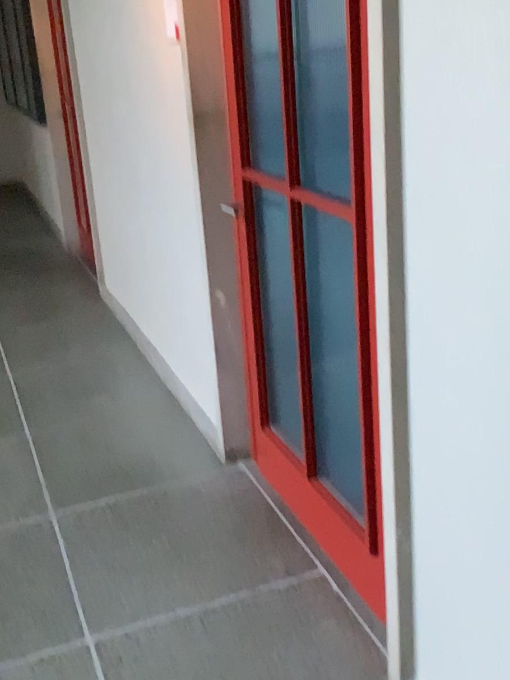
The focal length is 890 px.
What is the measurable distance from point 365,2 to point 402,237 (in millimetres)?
453

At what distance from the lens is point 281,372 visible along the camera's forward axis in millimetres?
2762

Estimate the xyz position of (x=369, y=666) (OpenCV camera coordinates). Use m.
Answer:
(0.28, 0.79, 2.23)

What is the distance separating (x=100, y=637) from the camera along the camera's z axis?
7.88 ft

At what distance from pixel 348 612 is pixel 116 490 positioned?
3.35 feet

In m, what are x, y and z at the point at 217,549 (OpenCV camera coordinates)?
(-0.11, 0.63, 2.73)

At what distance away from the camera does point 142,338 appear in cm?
434

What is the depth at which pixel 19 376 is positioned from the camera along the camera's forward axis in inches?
160

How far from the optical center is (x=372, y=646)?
224 cm

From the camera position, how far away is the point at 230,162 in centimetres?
279

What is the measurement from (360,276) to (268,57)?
1.06 m

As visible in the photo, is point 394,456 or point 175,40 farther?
point 175,40

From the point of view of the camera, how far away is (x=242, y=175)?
2.79 m

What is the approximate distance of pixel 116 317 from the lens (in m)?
4.77

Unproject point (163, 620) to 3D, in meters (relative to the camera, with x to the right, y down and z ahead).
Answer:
(-0.25, 0.75, 2.45)

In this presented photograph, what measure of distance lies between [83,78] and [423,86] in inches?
141

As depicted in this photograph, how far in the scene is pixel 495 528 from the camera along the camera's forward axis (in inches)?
65.0

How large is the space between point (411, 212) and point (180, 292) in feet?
5.86

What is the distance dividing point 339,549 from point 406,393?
0.62 m
